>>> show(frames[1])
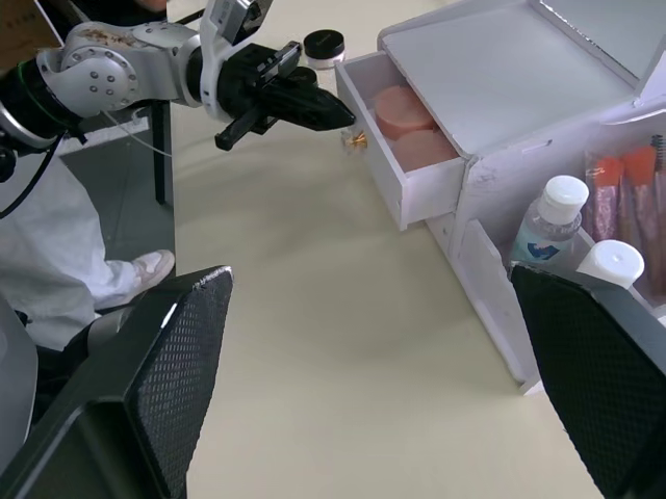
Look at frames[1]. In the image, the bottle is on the right.
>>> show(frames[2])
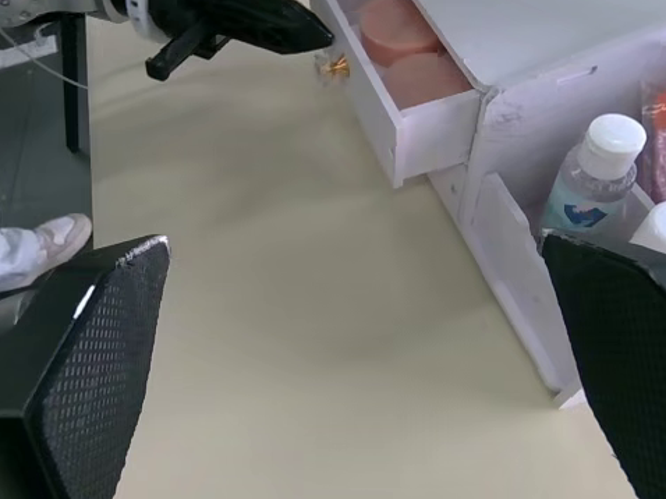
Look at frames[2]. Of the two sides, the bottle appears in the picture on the right.
